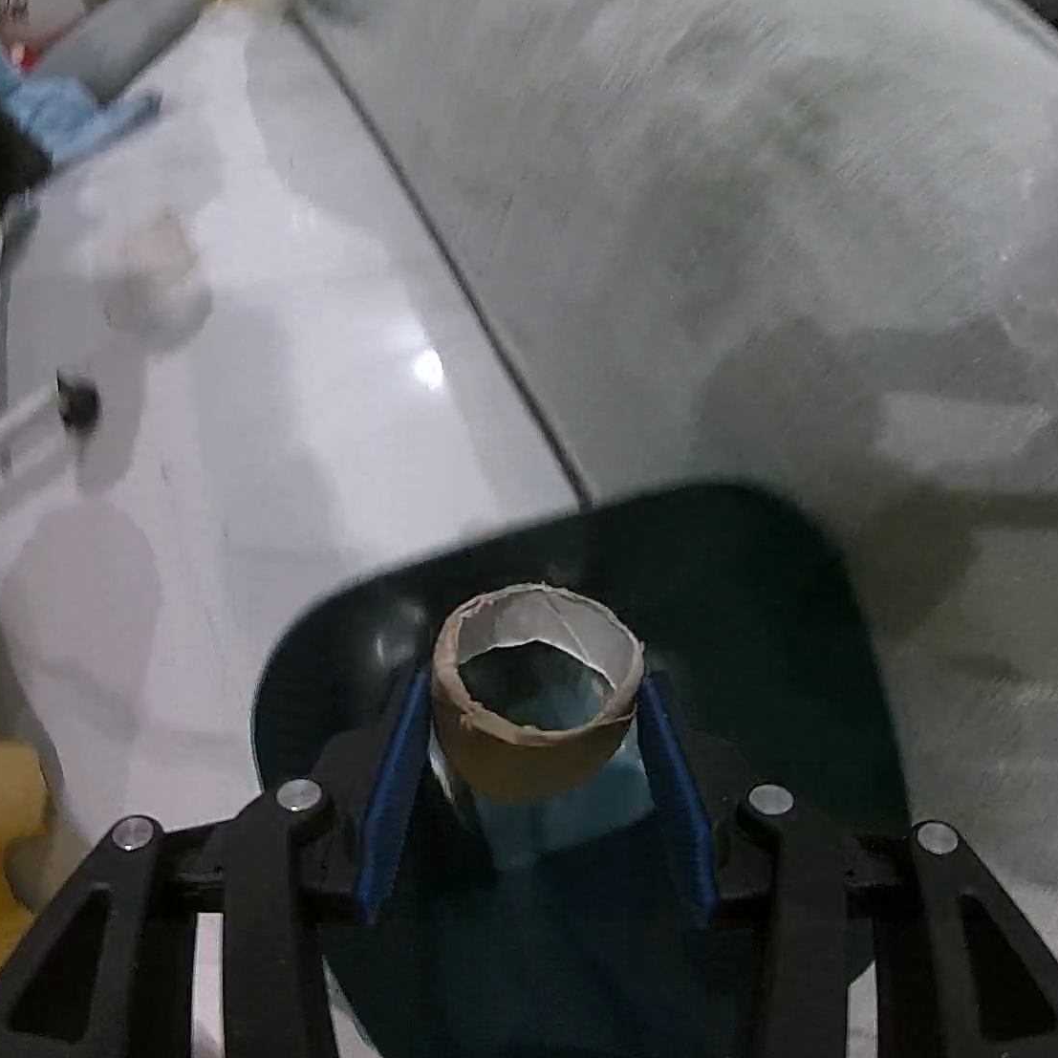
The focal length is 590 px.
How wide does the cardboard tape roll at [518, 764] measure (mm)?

Around 40 mm across.

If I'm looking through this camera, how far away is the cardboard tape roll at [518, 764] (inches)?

The camera is 3.9 in from the cardboard tape roll at [518, 764].

